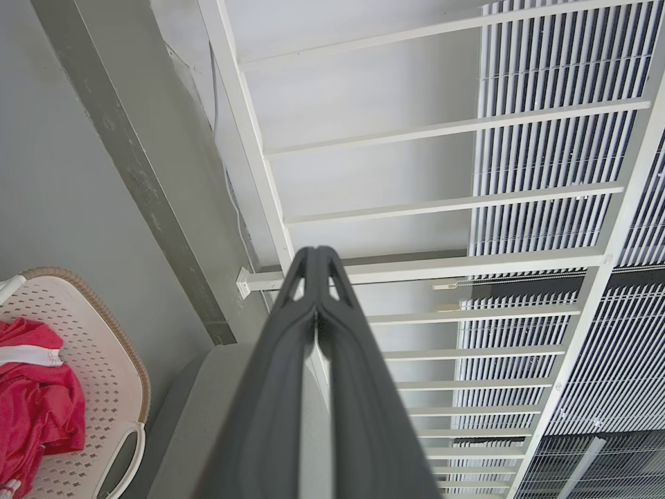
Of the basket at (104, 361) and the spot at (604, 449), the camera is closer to the basket at (104, 361).
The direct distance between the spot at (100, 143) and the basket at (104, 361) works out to 39.8 centimetres.
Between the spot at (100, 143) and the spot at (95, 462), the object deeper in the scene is the spot at (100, 143).
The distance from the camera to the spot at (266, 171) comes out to 76.6 centimetres.
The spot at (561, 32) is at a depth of 66.8 centimetres.
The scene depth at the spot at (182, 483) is 50.7 centimetres.
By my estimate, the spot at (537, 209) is 88.9 centimetres from the camera.
